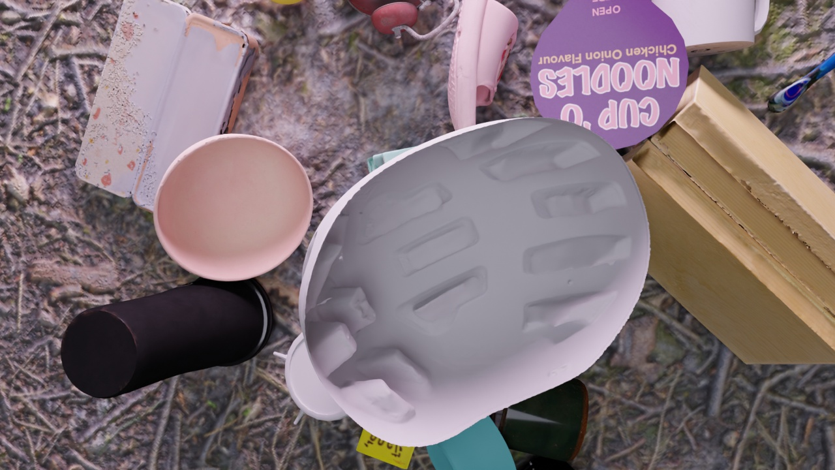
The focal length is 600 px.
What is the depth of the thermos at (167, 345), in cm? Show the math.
Edges: (62, 363), (271, 307)
Actual size parallel to the image plane ≈ 20.8 cm
Size in the image = √((271 - 62)² + (363 - 307)²) = 216 px
Distance = focal length · actual size / size in the image = 600 · 20.8 / 216 = 57.8 cm
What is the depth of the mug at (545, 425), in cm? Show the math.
Edges: (499, 429), (587, 391)
Actual size parallel to the image plane ≈ 9.9 cm
Size in the image = √((587 - 499)² + (429 - 391)²) = 96 px
Distance = focal length · actual size / size in the image = 600 · 9.9 / 96 = 61.9 cm
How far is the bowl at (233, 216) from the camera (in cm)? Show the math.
Edges: (153, 207), (312, 207)
Actual size parallel to the image plane ≈ 16.2 cm
Size in the image = 312 - 153 = 159 px
Distance = focal length · actual size / size in the image = 600 · 16.2 / 159 = 61.1 cm
